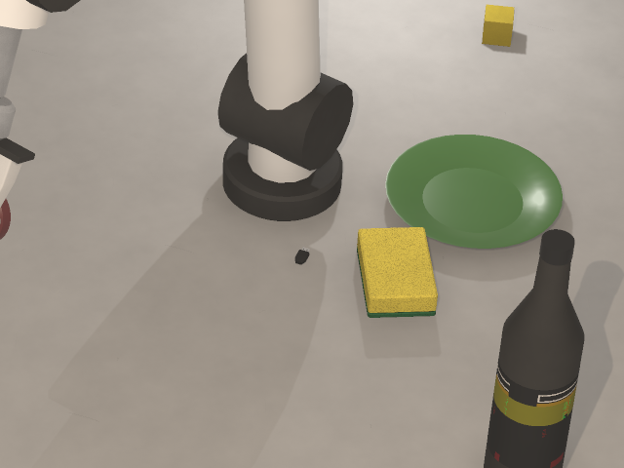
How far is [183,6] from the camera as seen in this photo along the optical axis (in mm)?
2860

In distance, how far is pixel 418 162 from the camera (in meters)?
2.636

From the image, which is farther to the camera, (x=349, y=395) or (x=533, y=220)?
(x=533, y=220)

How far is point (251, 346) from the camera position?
241.7cm

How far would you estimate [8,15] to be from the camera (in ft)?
6.346

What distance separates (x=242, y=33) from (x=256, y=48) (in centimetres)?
38.5

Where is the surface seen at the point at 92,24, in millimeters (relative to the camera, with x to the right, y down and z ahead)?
(-263, -250, 2822)

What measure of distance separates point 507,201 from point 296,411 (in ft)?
1.331

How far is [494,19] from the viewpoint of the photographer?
2811 mm

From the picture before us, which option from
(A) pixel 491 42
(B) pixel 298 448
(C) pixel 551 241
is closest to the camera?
(C) pixel 551 241

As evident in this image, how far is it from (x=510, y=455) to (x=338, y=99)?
18.80 inches

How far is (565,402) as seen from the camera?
2198 millimetres

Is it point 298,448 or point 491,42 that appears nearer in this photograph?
point 298,448

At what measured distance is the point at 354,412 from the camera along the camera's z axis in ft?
7.717

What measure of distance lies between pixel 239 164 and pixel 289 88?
0.147 metres

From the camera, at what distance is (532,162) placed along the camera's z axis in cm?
264.0

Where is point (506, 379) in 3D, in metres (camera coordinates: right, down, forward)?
(0.181, 0.135, 2.190)
